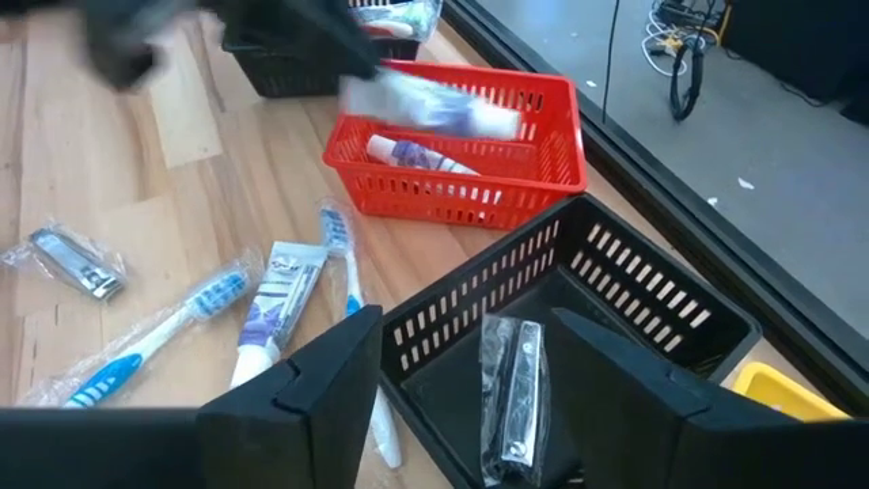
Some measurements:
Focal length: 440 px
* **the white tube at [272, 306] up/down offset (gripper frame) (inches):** down 2.4
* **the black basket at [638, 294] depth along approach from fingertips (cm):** 12.1
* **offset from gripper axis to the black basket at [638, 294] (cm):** right 10.3 and down 5.4
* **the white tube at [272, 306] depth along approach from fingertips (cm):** 11.8
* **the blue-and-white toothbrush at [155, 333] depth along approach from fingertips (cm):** 11.0
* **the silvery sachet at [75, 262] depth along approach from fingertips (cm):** 14.4
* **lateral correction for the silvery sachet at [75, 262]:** left
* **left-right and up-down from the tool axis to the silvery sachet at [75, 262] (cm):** left 22.3 and down 4.5
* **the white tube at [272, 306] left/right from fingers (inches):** left 3.8
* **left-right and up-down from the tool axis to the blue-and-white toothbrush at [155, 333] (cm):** left 16.0 and down 7.2
